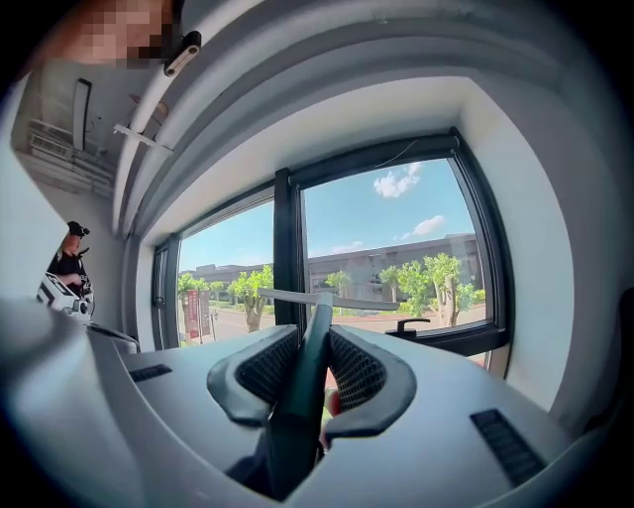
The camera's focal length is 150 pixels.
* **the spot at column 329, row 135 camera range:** 568 mm
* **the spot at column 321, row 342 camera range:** 101 mm
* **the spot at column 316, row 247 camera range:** 718 mm
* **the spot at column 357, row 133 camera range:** 557 mm
